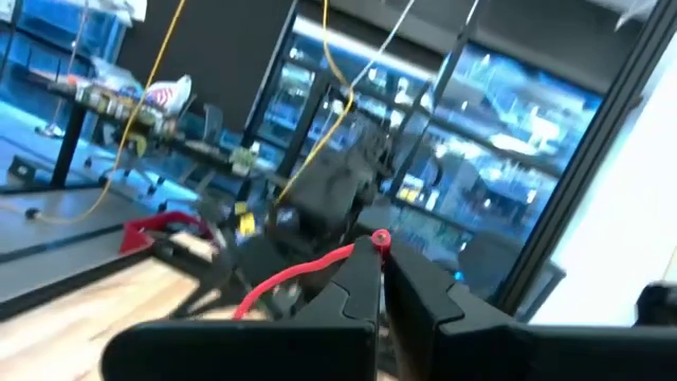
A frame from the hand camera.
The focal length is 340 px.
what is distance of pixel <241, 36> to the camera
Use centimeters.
The camera is 333.2 cm from pixel <241, 36>.
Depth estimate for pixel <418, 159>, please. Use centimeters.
338.7 cm from the camera.
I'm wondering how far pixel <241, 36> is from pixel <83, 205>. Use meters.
It's about 2.050 m.
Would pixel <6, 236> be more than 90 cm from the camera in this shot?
Yes.
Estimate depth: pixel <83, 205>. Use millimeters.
Maybe 2549 mm.
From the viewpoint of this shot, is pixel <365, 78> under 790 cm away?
Yes.
